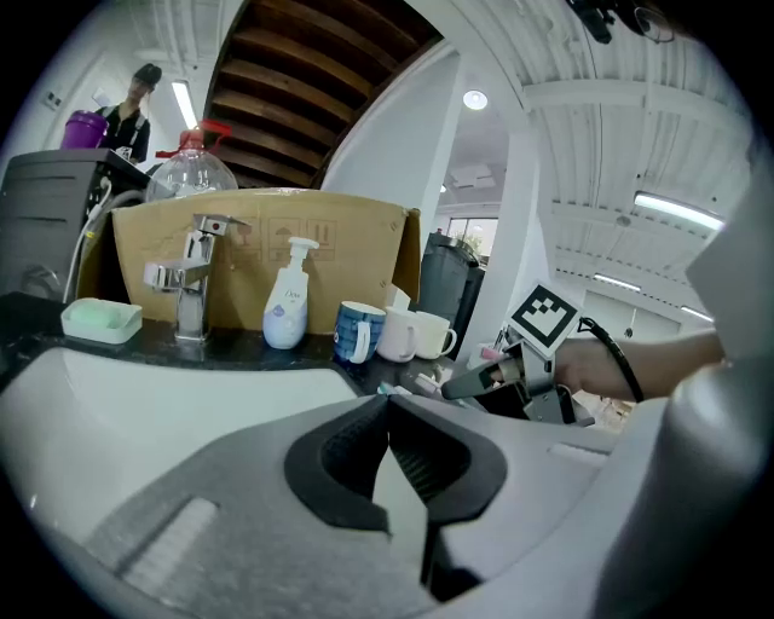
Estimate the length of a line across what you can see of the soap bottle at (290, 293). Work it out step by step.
True size ≈ 5.0 cm
Endpoints: (272, 290), (306, 296)
Size in pixels = √((306 - 272)² + (296 - 290)²) = 35 px
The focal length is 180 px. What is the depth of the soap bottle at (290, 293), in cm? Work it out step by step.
Distance from the camera = focal length × true size / size in pixels = 180 × 5.0 / 35 = 25.7 cm
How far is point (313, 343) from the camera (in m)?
0.312
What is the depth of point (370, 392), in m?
0.227
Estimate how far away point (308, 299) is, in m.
0.322
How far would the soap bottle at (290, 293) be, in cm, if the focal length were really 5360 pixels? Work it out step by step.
Distance from the camera = focal length × true size / size in pixels = 5360 × 5.0 / 35 = 765.7 cm
